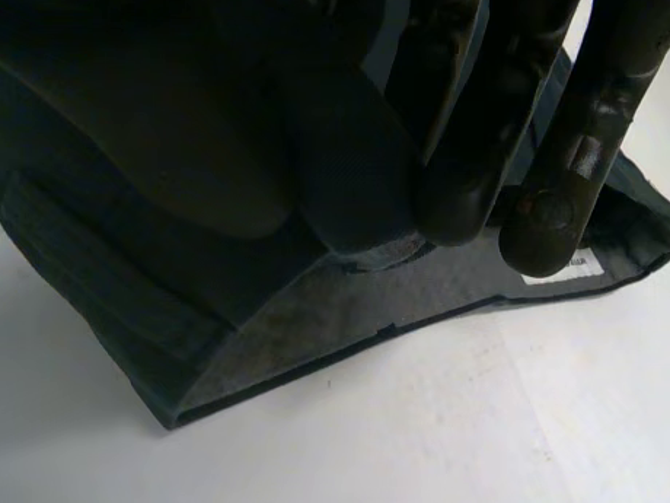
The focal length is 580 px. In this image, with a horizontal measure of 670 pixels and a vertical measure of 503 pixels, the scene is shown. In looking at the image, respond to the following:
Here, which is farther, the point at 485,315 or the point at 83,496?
the point at 485,315

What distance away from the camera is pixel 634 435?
0.936 ft

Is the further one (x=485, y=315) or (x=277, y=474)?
(x=485, y=315)

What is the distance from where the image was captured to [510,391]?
24.4 centimetres

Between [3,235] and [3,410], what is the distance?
0.156 ft

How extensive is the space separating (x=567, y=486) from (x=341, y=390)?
11.9 centimetres

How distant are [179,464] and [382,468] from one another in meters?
0.070

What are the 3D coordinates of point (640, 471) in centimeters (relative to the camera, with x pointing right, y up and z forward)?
(15.2, -11.0, 27.6)

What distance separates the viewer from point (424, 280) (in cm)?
24.4

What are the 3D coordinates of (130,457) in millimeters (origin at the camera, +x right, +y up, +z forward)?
(-54, -54, 153)

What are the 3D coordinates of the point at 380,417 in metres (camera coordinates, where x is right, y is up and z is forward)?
(0.016, -0.059, 0.201)

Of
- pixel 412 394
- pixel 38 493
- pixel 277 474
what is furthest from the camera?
pixel 412 394

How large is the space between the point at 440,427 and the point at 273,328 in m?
0.075

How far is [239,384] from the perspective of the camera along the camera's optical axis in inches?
7.07

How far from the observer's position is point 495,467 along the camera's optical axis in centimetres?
22.2

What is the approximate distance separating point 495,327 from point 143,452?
159mm

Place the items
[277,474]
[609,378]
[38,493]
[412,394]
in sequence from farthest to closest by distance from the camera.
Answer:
[609,378] → [412,394] → [277,474] → [38,493]

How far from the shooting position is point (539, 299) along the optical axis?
0.283 meters

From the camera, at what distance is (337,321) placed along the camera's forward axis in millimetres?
212

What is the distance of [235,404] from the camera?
0.573 feet

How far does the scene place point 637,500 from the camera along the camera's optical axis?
266 mm

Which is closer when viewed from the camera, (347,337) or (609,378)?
(347,337)

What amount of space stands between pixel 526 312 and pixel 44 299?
205 mm
